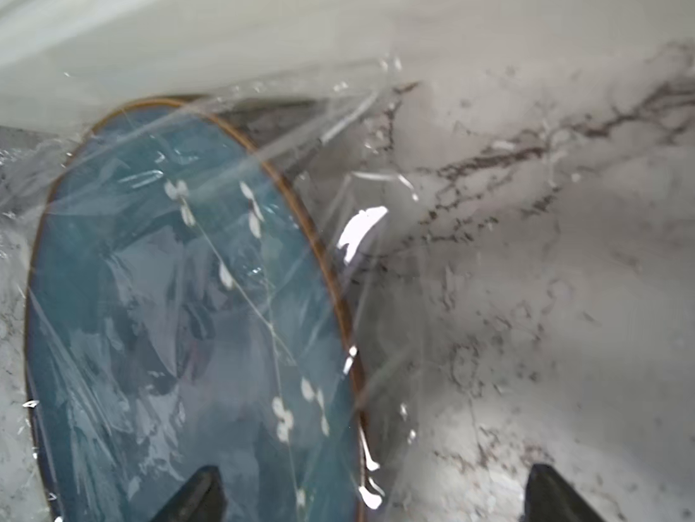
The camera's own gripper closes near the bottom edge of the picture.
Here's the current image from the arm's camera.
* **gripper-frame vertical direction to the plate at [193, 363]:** down
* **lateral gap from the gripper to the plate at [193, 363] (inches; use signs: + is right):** -2.7
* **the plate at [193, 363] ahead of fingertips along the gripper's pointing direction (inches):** 2.8
